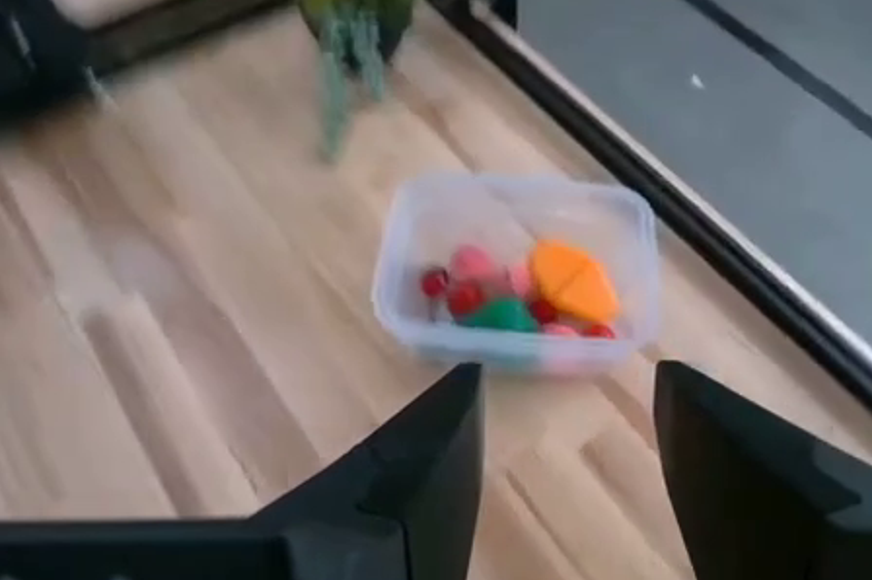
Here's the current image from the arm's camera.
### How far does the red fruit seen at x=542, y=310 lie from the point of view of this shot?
453mm

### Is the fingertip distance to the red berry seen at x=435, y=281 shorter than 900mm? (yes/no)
yes

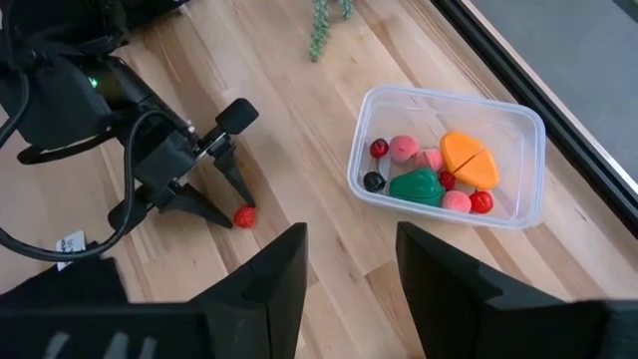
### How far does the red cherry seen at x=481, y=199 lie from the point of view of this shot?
350mm

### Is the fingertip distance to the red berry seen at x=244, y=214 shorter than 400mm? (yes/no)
yes

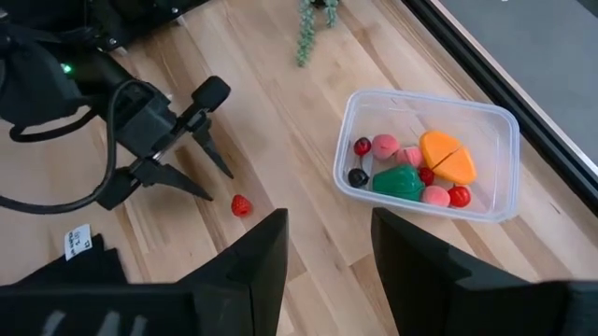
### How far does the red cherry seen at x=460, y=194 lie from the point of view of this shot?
347mm

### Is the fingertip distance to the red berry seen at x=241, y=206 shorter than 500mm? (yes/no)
yes

